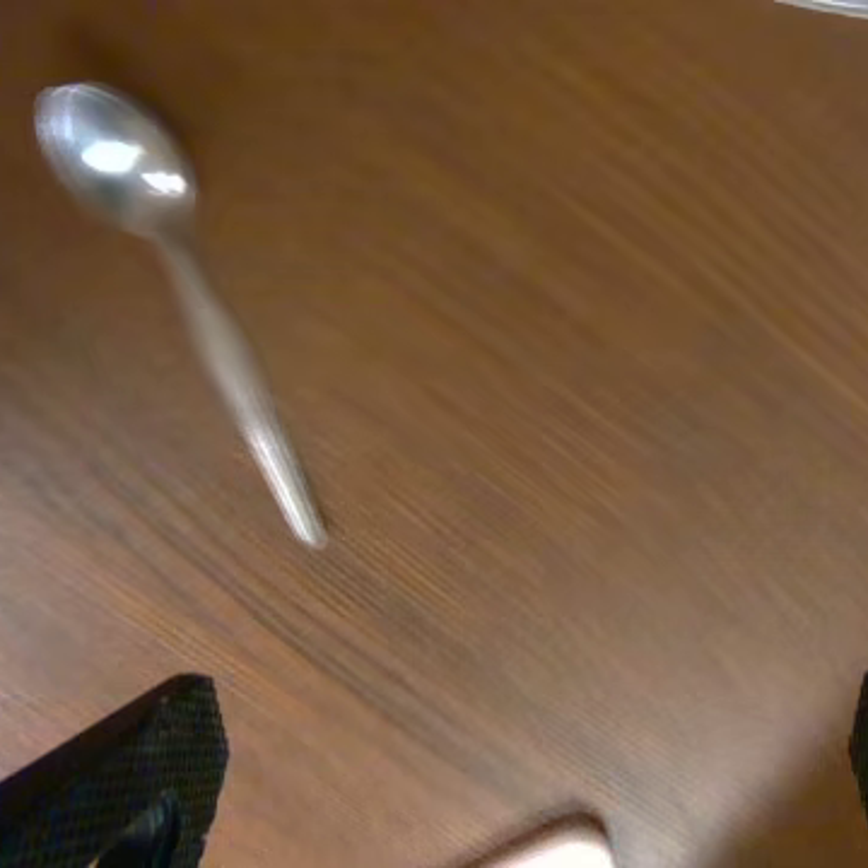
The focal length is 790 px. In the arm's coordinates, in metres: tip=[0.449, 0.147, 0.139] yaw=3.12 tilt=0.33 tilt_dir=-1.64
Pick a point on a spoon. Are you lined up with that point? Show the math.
Spoon: at (112, 153)
Where the gripper would land: (534, 486)
Offset right in the image ≈ -0.122 m
Offset up in the image ≈ 0.098 m
Image right, in the arm's axes = (cos(yaw), sin(yaw)) = (cos(3.12), sin(3.12)) = (-1.000, 0.022)
Image up, in the arm's axes = (-sin(yaw), cos(yaw)) = (-0.022, -1.000)
Move = offset right × image right + offset up × image up = -0.122 × (-1.000, 0.022) + 0.098 × (-0.022, -1.000) = (0.120, -0.101) m
Target = tip + move = (0.449, 0.147) + (0.120, -0.101) = (0.569, 0.046) m
Length of the move = √(0.120² + (-0.101)²) = 0.157 m
Lined up (within 0.02 m)? 0.157 ≥ 0.02, so no
